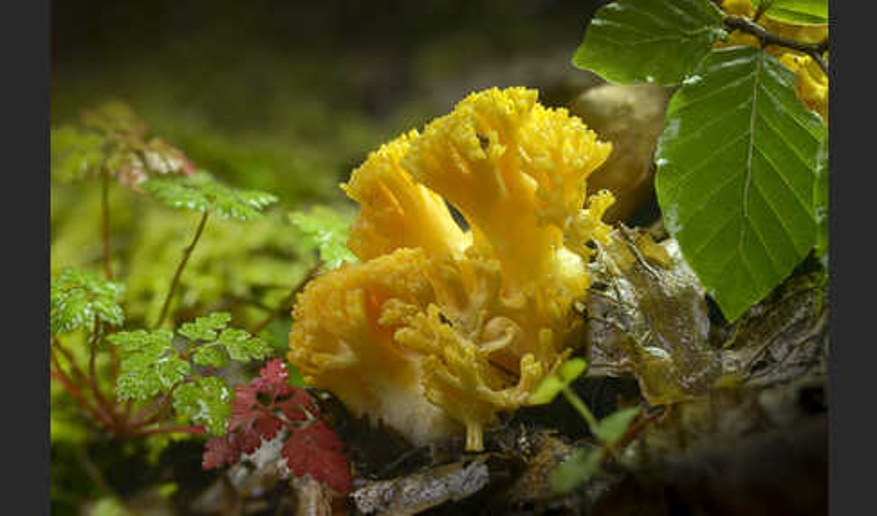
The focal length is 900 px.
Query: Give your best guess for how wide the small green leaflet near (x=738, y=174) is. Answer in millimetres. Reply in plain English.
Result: Looks like 39mm.
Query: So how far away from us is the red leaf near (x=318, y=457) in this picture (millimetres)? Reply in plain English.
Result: Its depth is about 241mm.
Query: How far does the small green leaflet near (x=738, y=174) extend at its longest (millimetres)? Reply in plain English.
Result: My estimate is 65mm.
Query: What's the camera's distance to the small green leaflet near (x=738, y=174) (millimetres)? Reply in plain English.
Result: Around 219mm.
